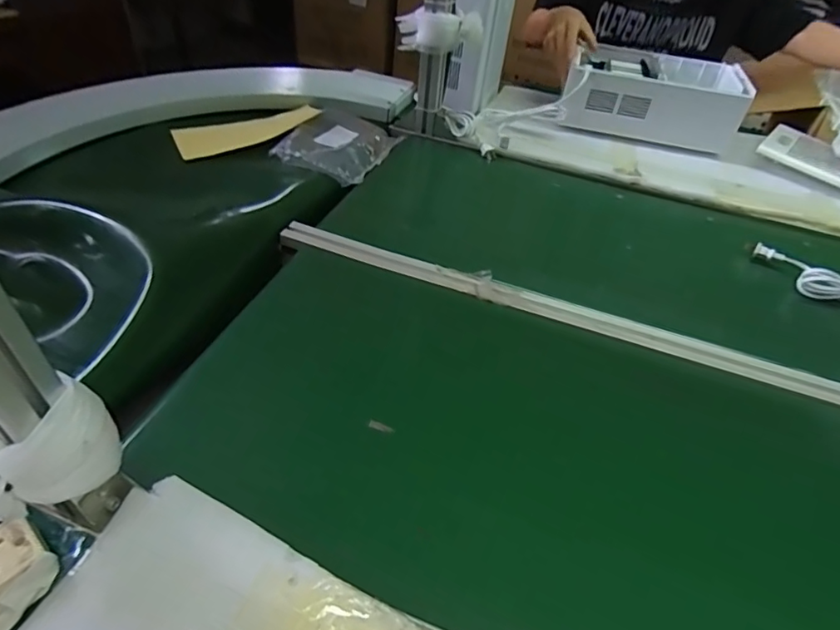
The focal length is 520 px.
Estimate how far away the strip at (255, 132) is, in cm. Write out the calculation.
Opposite edges: (172, 138), (321, 111)
Actual span ≈ 29.0 cm
Span in the image = √((321 − 172)² + (138 − 111)²) = 151 px
Depth = focal length × actual span / span in the image = 520 × 29.0 / 151 = 99.9 cm
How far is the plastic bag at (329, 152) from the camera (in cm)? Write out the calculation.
Opposite edges: (270, 154), (403, 137)
Actual span ≈ 25.4 cm
Span in the image = √((403 − 270)² + (154 − 137)²) = 134 px
Depth = focal length × actual span / span in the image = 520 × 25.4 / 134 = 98.6 cm
